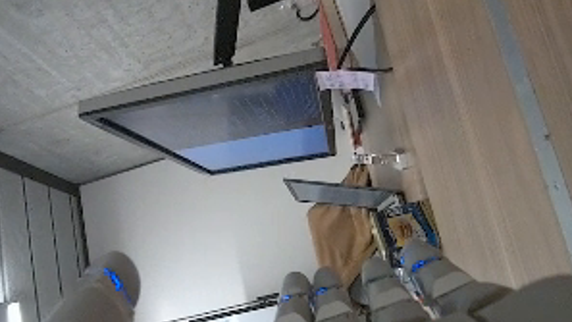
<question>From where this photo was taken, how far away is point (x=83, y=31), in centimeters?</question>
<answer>145.1</answer>
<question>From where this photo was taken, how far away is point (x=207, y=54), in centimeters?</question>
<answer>174.3</answer>
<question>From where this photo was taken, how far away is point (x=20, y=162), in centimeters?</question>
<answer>206.7</answer>
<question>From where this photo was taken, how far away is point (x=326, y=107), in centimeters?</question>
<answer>77.6</answer>
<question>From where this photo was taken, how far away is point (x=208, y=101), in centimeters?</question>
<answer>64.5</answer>
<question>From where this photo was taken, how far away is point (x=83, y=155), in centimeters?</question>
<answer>221.2</answer>
